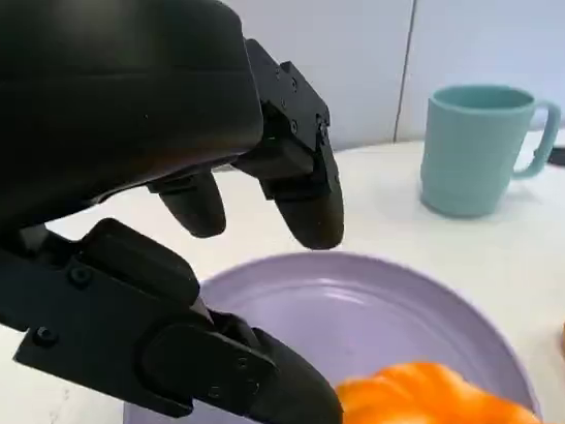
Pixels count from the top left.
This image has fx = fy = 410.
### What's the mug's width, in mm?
108 mm

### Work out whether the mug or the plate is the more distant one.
the mug

